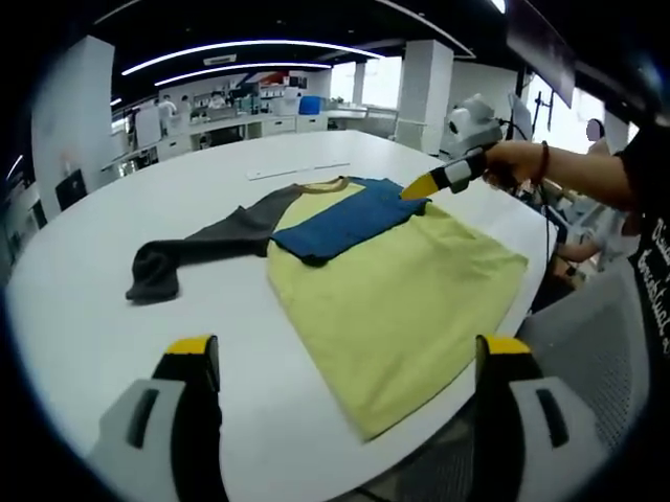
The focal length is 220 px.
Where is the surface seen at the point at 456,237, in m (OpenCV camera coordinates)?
(0.195, -0.015, 0.349)

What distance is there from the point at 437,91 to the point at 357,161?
14.258 ft

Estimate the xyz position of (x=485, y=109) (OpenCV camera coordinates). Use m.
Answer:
(0.192, -0.188, 0.212)

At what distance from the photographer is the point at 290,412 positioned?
13.6cm

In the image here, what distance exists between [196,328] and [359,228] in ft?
0.875

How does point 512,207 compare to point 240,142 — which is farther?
point 240,142

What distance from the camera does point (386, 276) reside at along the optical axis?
26.7 cm

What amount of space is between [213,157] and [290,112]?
6.372ft

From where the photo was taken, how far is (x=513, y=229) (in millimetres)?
402

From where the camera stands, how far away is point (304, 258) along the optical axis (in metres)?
0.282

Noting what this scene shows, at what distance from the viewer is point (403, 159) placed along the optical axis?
0.740m

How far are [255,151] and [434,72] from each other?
440.9 centimetres

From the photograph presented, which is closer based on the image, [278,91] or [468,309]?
[468,309]

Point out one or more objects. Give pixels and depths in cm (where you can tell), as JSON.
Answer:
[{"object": "brown-trimmed collar", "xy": [327, 185], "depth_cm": 46.7}, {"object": "grey sleeve", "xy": [199, 243], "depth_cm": 25.7}, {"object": "blue sleeve", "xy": [350, 219], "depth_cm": 36.2}, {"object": "round white bench", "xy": [94, 314]}]

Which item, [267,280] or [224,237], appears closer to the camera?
[267,280]

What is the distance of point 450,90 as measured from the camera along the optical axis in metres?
3.812

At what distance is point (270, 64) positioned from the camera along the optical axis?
15.050 ft

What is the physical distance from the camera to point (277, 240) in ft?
0.977
